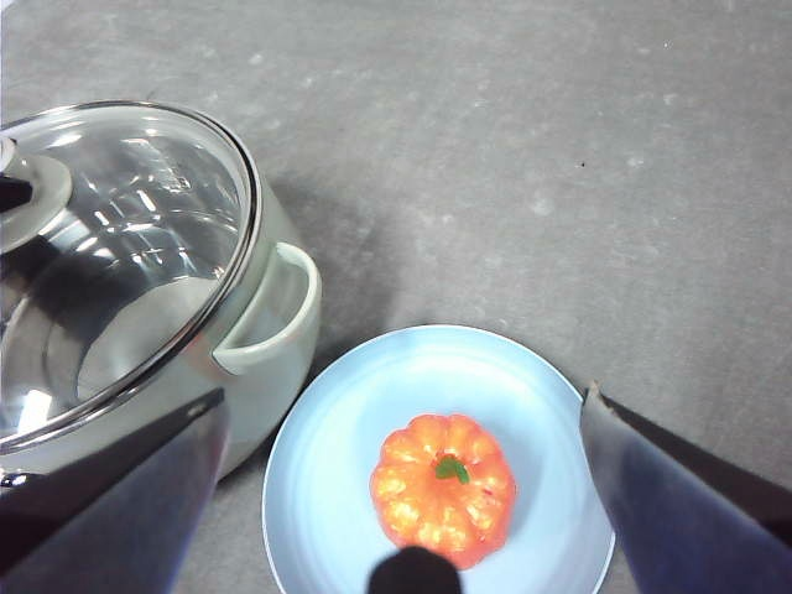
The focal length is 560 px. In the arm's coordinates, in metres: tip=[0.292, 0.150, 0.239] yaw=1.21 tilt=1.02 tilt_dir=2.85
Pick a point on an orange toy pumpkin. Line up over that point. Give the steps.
Orange toy pumpkin: pixel (442, 496)
Going straight down, the gripper lands at: (443, 572)
Error right in the picture: about 0.002 m
Error up in the picture: about 0.029 m
Picture right, in the arm's axes = (cos(yaw), sin(yaw)) = (cos(1.21), sin(1.21)) = (0.353, 0.936)
Picture up, in the arm's axes = (-sin(yaw), cos(yaw)) = (-0.936, 0.353)
Move = error right * picture right + error up * picture up = 0.002 * (0.353, 0.936) + 0.029 * (-0.936, 0.353) = (-0.026, 0.012) m
Target = tip + move = (0.292, 0.150) + (-0.026, 0.012) = (0.266, 0.162) m
Distance to move = sqrt((-0.026)^2 + 0.012^2) = 0.029 m
Lined up before moving (within 0.02 m)? 0.029 >= 0.02, so no
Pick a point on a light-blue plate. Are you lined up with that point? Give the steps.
Light-blue plate: pixel (335, 447)
Going straight down, the gripper lands at: (443, 572)
Error right in the picture: about -0.067 m
Error up in the picture: about 0.078 m
Picture right, in the arm's axes = (cos(yaw), sin(yaw)) = (cos(1.21), sin(1.21)) = (0.353, 0.936)
Picture up, in the arm's axes = (-sin(yaw), cos(yaw)) = (-0.936, 0.353)
Move = error right * picture right + error up * picture up = -0.067 * (0.353, 0.936) + 0.078 * (-0.936, 0.353) = (-0.097, -0.035) m
Target = tip + move = (0.292, 0.150) + (-0.097, -0.035) = (0.195, 0.115) m
Distance to move = sqrt((-0.097)^2 + (-0.035)^2) = 0.103 m
Lined up (within 0.02 m)? 0.103 >= 0.02, so no
